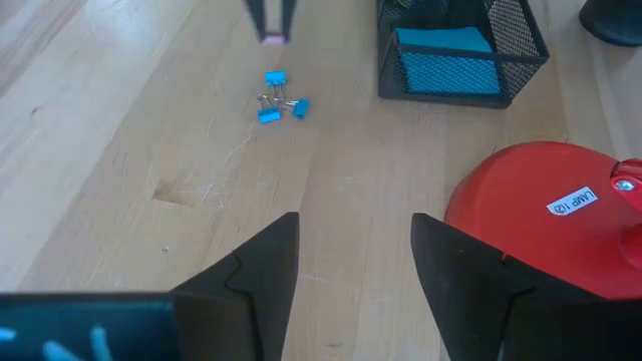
Input: gripper pushed 150 millimetres where it points... still short of the small white label at pixel (583, 197)?
a: No
b: Yes
Output: a: No
Input: Is the small white label at pixel (583, 197) leftward or rightward of the gripper?
a: right
b: left
Output: a: right
Input: alignment move for the blue clip at pixel (275, 76)?
a: 45 millimetres left, then 41 millimetres down
b: 45 millimetres right, then 41 millimetres down
c: 45 millimetres left, then 41 millimetres up
d: 45 millimetres right, then 41 millimetres up
Output: c: 45 millimetres left, then 41 millimetres up
Input: what's the in-plane offset to the organizer at pixel (451, 30) from the tool tip's line
a: 109 millimetres left, then 78 millimetres down
b: 109 millimetres right, then 78 millimetres up
c: 109 millimetres left, then 78 millimetres up
d: 109 millimetres right, then 78 millimetres down
Output: b: 109 millimetres right, then 78 millimetres up
